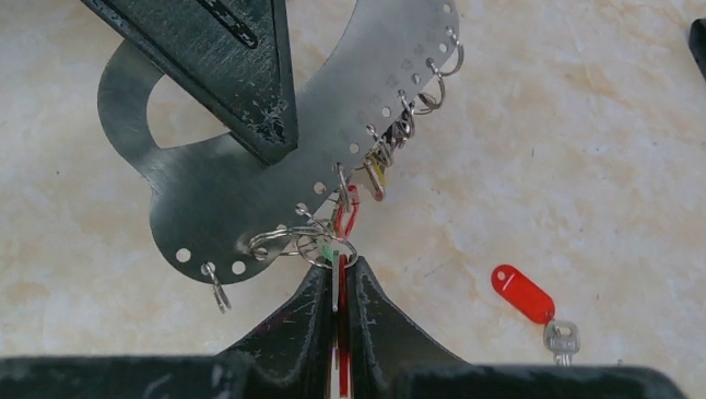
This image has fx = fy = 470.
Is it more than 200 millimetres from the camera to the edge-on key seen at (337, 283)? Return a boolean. False
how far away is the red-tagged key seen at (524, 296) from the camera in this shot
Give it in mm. 315 millimetres
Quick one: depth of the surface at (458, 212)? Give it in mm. 331 millimetres
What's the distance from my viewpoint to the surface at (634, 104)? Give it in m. 0.389 metres
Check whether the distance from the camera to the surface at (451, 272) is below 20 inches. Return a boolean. True
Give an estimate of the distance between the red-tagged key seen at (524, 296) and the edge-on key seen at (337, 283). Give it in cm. 23.2 centimetres
